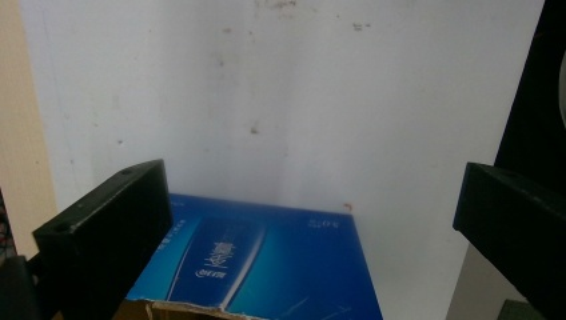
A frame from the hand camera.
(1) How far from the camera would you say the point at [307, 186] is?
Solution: approximately 32.0 centimeters
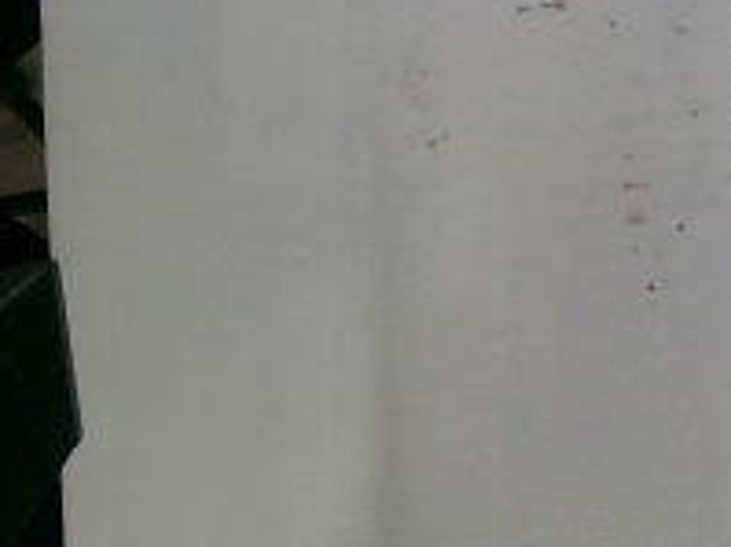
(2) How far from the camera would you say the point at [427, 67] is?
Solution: approximately 25.0 centimeters
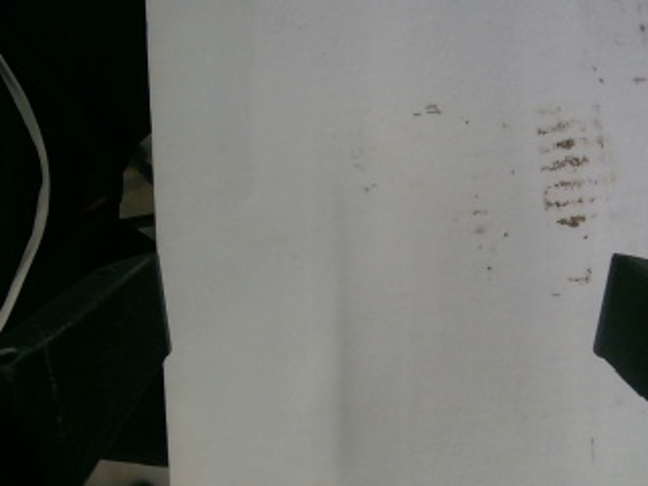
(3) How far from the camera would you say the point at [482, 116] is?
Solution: approximately 25.0 centimeters
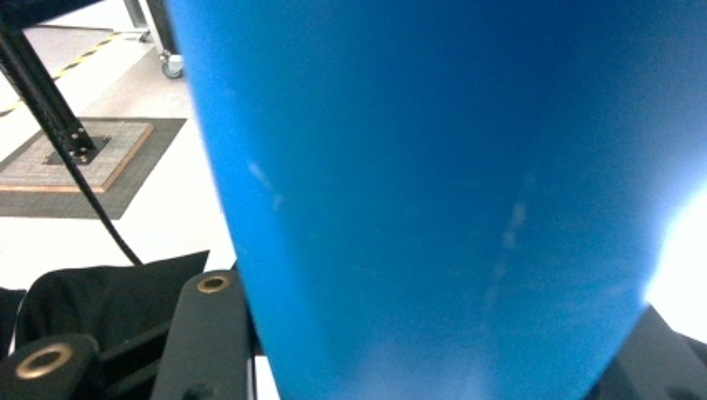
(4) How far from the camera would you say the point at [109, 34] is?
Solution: approximately 258.3 centimeters
